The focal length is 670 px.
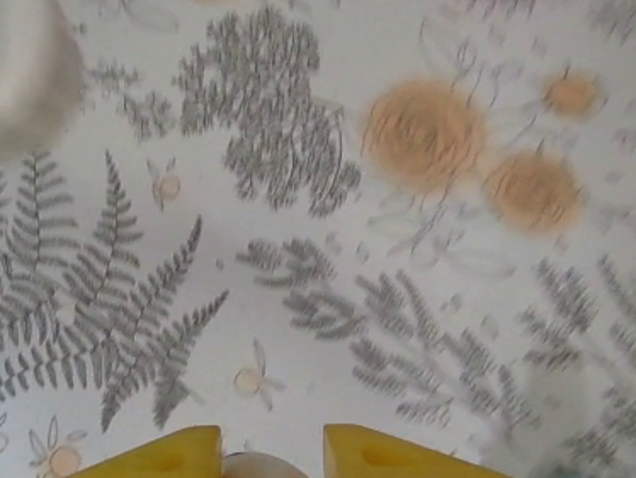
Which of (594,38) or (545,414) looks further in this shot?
(594,38)

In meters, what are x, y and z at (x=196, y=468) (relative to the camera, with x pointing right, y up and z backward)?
(-0.014, -0.027, -0.077)

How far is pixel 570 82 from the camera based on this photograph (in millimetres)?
239

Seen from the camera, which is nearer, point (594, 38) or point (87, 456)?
point (87, 456)

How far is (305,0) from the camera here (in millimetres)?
248

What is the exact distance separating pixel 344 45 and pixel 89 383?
5.94 inches

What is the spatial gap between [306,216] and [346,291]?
29mm

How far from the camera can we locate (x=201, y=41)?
246 millimetres

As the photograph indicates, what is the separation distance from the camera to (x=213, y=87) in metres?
0.243

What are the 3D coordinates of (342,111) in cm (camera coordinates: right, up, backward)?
(0.9, 4.6, -23.9)

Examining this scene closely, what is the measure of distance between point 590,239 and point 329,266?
8.7 cm

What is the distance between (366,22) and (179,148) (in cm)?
8.4

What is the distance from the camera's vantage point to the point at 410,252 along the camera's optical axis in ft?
0.751

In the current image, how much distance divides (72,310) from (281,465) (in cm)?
15.3

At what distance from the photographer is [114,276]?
23.0 centimetres

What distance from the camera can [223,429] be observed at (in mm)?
220

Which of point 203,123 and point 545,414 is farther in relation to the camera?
point 203,123

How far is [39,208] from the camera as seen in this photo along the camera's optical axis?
236 millimetres

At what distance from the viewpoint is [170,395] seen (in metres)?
0.222

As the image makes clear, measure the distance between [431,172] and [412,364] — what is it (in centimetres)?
6.6

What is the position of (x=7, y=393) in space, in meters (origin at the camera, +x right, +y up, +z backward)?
(-0.107, -0.054, -0.224)
